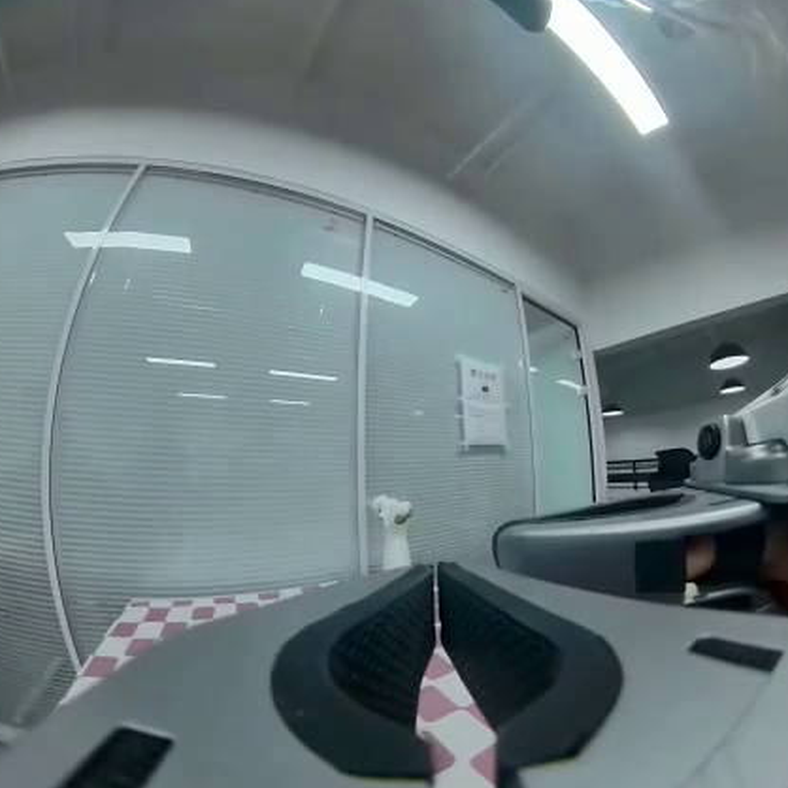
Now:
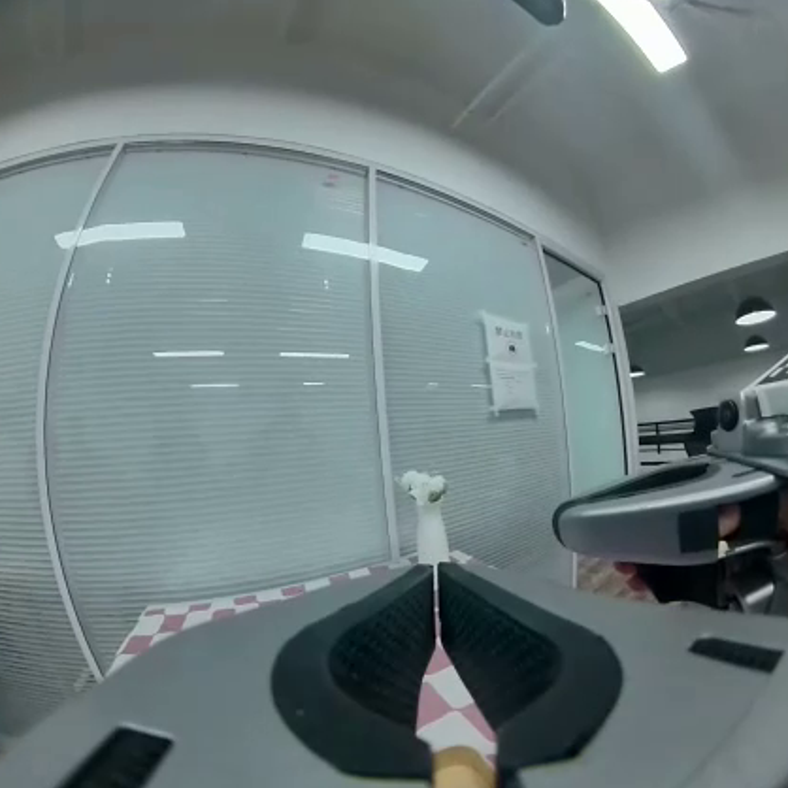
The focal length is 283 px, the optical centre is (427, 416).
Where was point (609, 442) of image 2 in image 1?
[578, 478]
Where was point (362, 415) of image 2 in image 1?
[343, 443]
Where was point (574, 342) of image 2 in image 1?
[553, 380]
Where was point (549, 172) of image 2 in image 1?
[537, 222]
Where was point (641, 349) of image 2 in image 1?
[620, 389]
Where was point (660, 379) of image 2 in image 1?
[636, 419]
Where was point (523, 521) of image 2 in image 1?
[487, 549]
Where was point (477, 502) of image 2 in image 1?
[444, 528]
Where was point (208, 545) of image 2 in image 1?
[194, 548]
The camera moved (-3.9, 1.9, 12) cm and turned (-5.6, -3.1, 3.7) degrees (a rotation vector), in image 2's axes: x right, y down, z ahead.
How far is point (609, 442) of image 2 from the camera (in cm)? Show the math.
Match in image 1: (578, 478)
Lens distortion: too large to triangulate
Depth by eye ≈ 189.6 cm
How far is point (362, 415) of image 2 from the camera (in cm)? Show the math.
Match in image 1: (343, 443)
Lens distortion: small
Without the rotation = (343, 443) rotated by (5.6, 3.1, -3.7) degrees = (361, 420)
Disparity in y = 420 - 415 = 5 px, too small to triangulate
Depth by eye ≈ 95.3 cm
